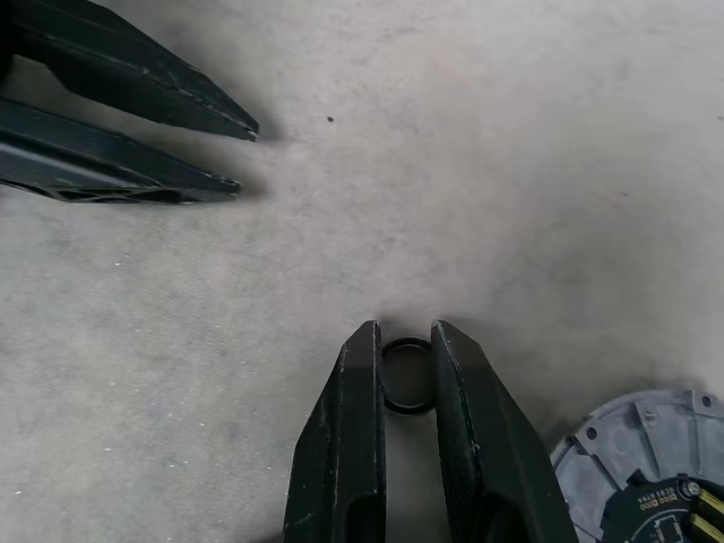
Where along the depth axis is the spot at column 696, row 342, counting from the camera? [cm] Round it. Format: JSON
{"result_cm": 12}
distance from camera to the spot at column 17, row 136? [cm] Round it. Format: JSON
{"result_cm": 9}
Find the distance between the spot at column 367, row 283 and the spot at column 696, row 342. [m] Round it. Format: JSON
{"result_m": 0.09}
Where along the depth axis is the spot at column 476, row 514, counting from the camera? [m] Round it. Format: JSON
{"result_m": 0.06}
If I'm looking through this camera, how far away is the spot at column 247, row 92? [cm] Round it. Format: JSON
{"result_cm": 13}
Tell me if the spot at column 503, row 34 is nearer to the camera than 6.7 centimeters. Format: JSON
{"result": false}
